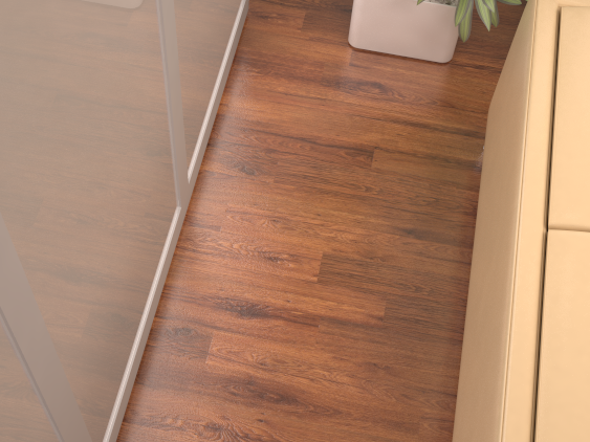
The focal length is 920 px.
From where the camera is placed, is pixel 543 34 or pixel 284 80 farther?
pixel 284 80

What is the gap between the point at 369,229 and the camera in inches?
130

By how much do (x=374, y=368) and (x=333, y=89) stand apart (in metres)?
1.18

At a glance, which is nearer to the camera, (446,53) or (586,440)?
(586,440)

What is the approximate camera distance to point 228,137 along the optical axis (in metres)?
3.48

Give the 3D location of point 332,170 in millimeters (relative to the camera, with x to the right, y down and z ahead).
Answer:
(139, -187, 3424)

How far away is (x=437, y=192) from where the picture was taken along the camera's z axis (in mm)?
3395

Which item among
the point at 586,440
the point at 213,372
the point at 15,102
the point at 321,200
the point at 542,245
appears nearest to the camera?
the point at 15,102

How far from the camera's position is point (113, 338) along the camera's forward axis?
2.55 m

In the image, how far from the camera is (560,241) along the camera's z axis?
91.4 inches

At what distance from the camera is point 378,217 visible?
3.32 meters

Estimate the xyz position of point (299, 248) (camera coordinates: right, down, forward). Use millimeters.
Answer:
(14, 98, 3232)

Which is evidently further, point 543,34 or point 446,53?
point 446,53

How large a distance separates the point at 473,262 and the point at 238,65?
4.26 feet

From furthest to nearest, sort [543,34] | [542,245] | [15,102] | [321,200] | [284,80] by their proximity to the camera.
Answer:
[284,80], [321,200], [543,34], [542,245], [15,102]

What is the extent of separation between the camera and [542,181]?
2449 mm

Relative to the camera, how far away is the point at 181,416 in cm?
287

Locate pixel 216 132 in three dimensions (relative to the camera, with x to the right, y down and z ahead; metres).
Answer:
(-0.30, -0.33, 3.49)

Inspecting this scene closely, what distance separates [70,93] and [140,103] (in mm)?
566

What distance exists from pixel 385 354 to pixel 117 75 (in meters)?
1.38

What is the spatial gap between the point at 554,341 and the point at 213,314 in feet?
4.15

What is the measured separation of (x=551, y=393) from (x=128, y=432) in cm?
135

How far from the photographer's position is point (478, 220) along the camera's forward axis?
9.99 ft
